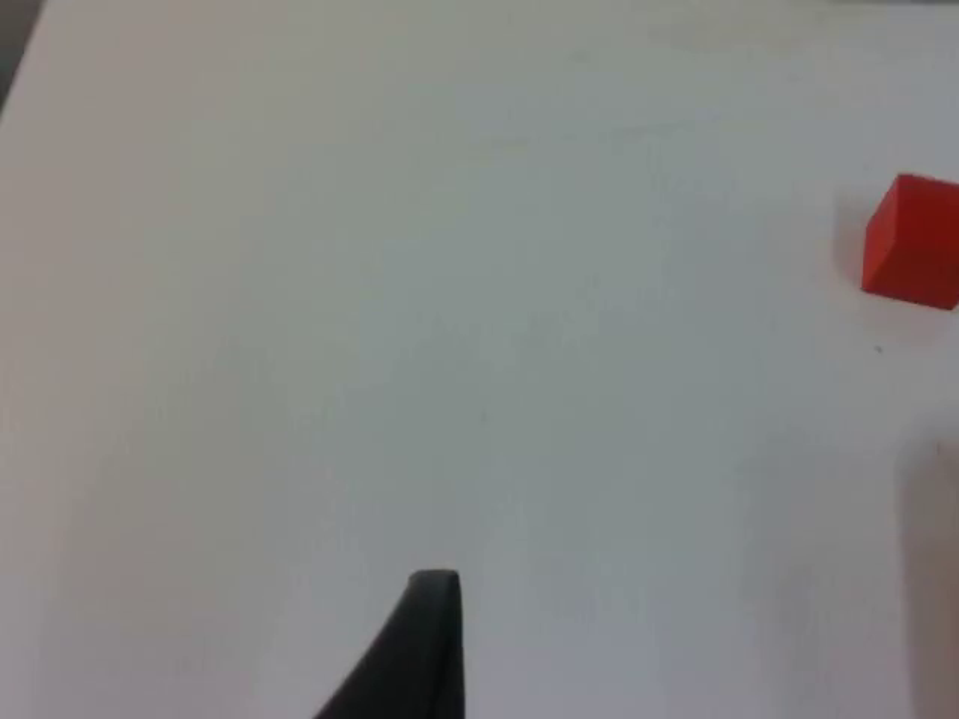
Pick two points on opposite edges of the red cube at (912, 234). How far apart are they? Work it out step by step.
Physical size ≈ 6.6 cm
Endpoints: (909, 301), (916, 175)
Apparent size = √((916 − 909)² + (301 − 175)²) = 126 px
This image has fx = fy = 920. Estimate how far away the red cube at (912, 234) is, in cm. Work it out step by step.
Depth = focal length × physical size / apparent size = 920 × 6.6 / 126 = 48.2 cm
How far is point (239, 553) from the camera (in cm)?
42.9
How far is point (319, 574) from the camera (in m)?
0.425
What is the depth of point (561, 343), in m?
0.487
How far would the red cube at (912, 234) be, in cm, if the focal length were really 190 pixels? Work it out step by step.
Depth = focal length × physical size / apparent size = 190 × 6.6 / 126 = 10.0 cm
